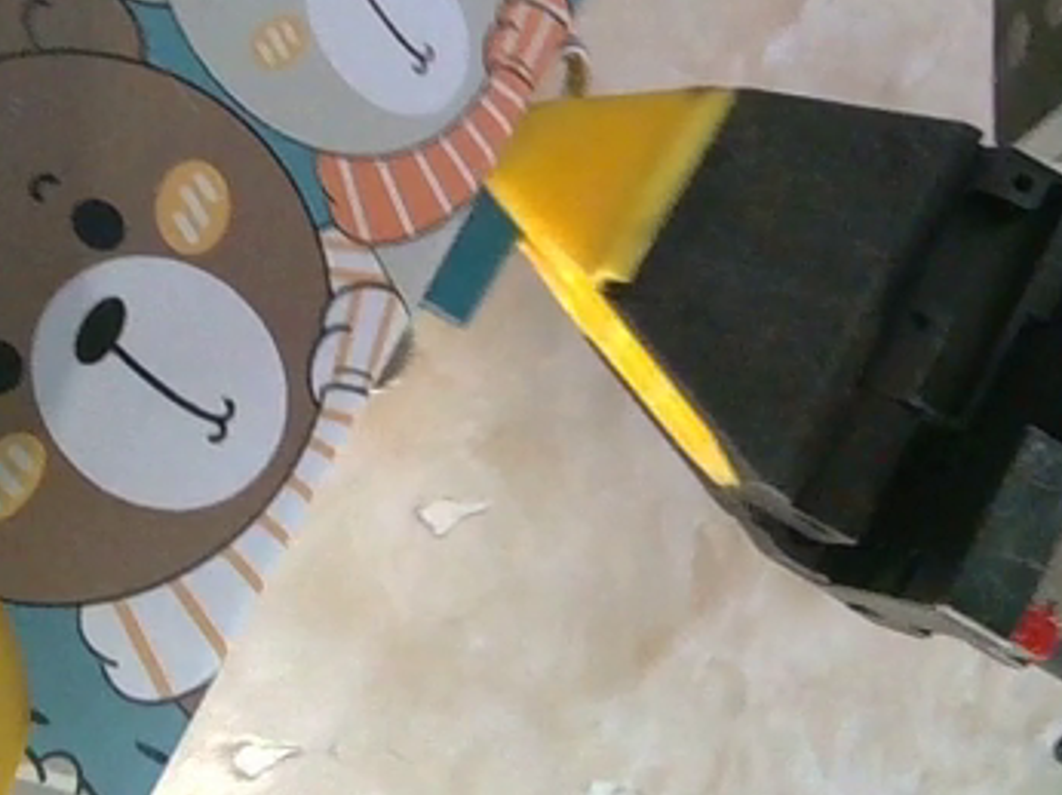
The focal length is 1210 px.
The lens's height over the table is 18.1 cm.
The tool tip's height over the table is 11.0 cm.
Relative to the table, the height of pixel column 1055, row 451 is 11.9 cm.
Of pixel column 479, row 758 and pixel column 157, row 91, pixel column 157, row 91 is higher.
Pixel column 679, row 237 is 7.1 cm above the table.
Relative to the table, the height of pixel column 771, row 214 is 8.0 cm.
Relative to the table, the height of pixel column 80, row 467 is 7.2 cm.
